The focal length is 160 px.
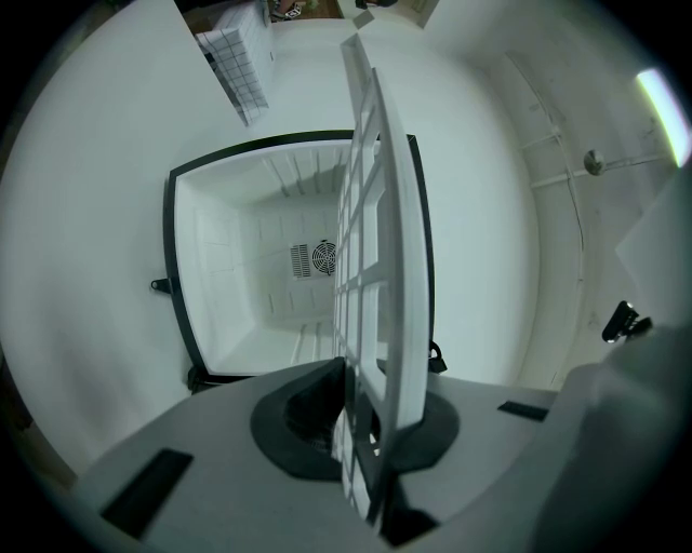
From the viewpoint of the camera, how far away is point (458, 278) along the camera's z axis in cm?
58.5

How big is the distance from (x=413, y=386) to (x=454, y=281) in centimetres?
67.5

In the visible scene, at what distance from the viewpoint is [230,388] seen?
5.7 centimetres

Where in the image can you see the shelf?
[378, 217]

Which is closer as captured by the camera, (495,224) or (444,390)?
(444,390)

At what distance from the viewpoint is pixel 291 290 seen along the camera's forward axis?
1.362 feet

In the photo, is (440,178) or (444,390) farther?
(440,178)

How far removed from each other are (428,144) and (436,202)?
0.30 meters

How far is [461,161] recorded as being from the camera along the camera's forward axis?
0.59m

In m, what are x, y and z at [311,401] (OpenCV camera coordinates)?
(-0.018, 0.066, 0.073)

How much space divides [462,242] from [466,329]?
37.5 centimetres

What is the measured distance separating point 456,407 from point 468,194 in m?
0.87

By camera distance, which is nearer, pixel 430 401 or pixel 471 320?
pixel 430 401

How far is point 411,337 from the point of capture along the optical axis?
4.9 cm

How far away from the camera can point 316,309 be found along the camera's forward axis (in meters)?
0.42

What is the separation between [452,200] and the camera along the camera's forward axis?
0.58m

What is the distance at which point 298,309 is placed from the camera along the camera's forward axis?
0.42 m

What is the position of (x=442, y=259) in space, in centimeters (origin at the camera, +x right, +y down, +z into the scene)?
(37.1, -6.7, 57.5)
